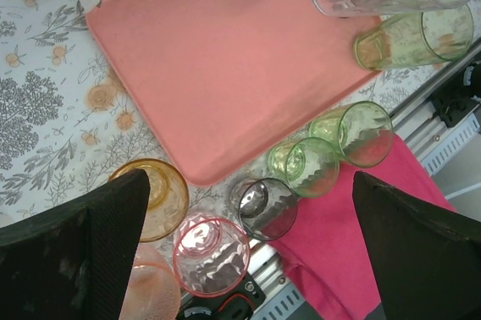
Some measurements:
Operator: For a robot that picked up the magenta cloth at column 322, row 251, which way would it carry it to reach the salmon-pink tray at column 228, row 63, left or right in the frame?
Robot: Left.
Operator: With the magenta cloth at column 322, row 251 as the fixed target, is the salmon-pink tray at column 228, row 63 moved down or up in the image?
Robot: Down.
